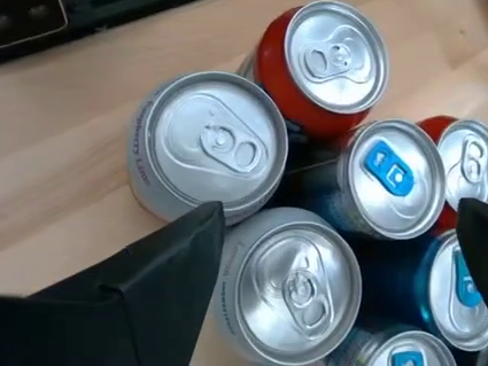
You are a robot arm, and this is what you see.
L/R of the cylindrical silver-topped can @ x=207, y=148 w.r.t. gripper = left
sideways and up-down TCP shift to the red-and-white can @ x=317, y=63 (centimetres; positive means right and up) = [-0.2, +3.7]
